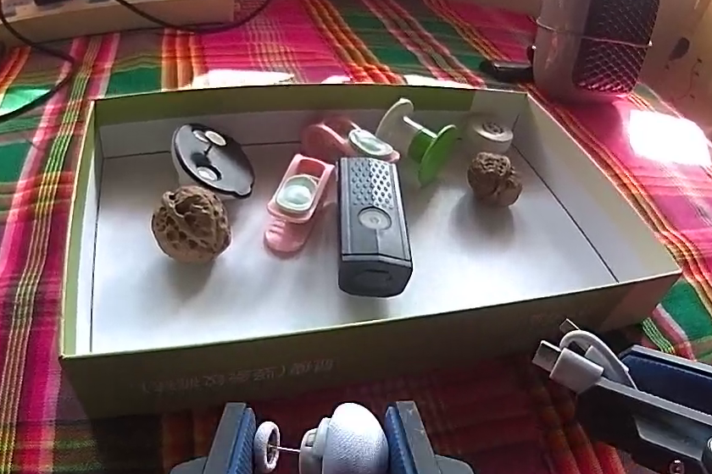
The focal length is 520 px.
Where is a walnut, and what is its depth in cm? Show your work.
Position in the image: (192, 231)
Endpoints: (184, 186), (195, 262)
Span in the image = sqrt((195 - 184)**2 + (262 - 186)**2) = 77 px
Physical span ~ 2.9 cm
Depth = focal length * physical span / span in the image = 520 * 2.9 / 77 = 19.6 cm
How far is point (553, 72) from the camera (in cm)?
34.6
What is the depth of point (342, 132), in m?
0.251
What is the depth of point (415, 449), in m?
0.099
